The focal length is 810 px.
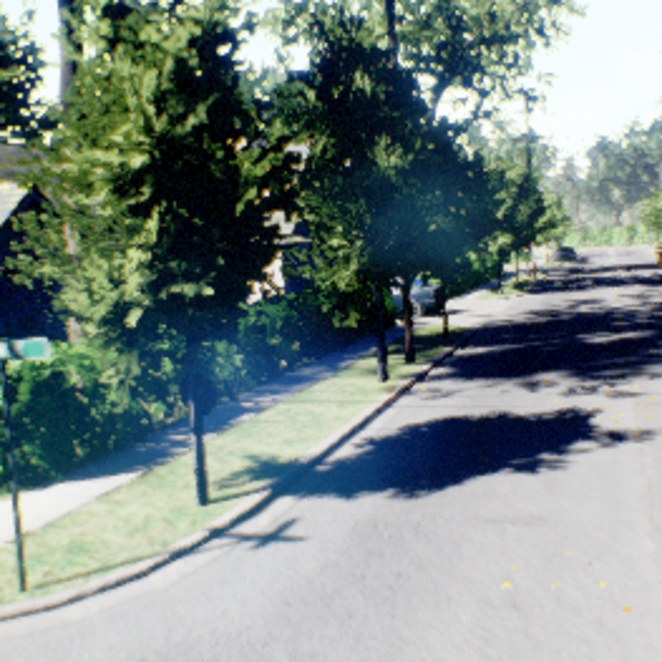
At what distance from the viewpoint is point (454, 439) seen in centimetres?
1228

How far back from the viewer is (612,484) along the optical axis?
9.56 meters

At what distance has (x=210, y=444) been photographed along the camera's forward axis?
12596 millimetres

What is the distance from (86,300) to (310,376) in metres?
10.3

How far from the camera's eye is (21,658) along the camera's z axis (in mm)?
6410

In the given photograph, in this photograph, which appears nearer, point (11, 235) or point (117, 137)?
point (117, 137)

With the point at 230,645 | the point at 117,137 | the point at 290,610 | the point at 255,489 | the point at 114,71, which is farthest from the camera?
the point at 255,489

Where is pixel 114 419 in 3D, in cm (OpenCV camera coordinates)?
(-325, 131, 1235)

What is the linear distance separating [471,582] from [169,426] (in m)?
8.05

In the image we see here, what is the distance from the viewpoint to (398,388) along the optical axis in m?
16.2

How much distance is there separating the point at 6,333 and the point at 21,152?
27.8 metres

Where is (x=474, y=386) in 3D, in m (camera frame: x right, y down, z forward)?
(2.97, 1.12, 16.47)

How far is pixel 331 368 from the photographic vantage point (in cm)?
1942

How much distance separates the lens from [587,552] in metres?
7.63

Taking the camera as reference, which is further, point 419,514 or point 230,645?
point 419,514

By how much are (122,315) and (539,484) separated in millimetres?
5305

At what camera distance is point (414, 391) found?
16.4 metres

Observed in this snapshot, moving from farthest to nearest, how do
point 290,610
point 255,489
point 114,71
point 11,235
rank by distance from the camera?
point 11,235 → point 255,489 → point 114,71 → point 290,610

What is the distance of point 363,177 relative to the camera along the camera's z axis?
15829 millimetres

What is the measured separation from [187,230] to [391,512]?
3.88 metres

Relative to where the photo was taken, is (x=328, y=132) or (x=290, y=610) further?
(x=328, y=132)

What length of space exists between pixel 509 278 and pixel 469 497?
151 feet

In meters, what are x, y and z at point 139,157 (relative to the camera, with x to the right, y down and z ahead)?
(-1.96, -1.80, 8.33)
